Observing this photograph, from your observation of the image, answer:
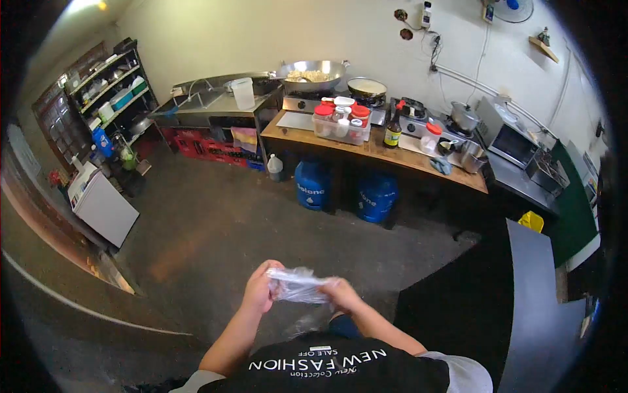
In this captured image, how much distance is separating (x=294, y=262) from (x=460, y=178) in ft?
4.323

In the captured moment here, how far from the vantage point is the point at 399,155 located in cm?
104.7

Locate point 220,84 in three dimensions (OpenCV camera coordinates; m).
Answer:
(-0.987, -1.328, 1.831)

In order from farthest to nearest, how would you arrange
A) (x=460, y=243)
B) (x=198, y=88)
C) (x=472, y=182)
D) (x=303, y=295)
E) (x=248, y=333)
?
(x=198, y=88)
(x=460, y=243)
(x=472, y=182)
(x=303, y=295)
(x=248, y=333)

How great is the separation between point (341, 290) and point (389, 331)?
0.495ft

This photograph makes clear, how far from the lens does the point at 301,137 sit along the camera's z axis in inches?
45.93

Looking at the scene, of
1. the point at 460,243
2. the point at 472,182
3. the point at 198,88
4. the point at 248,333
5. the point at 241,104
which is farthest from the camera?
the point at 198,88

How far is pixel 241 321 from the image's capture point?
1.100 ft

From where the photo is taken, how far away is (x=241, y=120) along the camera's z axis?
158.4cm

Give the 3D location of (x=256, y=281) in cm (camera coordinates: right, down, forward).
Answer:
(-10.5, 16.1, 38.0)

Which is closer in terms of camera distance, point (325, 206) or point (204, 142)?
point (325, 206)

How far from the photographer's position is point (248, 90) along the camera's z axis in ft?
4.430

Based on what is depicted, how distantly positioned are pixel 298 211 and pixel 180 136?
178.8 cm

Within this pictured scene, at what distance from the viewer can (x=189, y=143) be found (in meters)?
2.128

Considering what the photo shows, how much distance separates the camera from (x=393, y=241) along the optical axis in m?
1.390

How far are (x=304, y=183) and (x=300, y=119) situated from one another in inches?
21.66

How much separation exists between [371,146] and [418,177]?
506 mm

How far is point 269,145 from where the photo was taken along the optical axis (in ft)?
5.725

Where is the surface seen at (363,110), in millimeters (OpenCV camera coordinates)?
(314, -514, 1020)

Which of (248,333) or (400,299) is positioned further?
(400,299)

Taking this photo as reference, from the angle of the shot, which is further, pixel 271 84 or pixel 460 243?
pixel 271 84

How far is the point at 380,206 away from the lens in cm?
144.2

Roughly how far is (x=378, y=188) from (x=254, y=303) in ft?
4.244
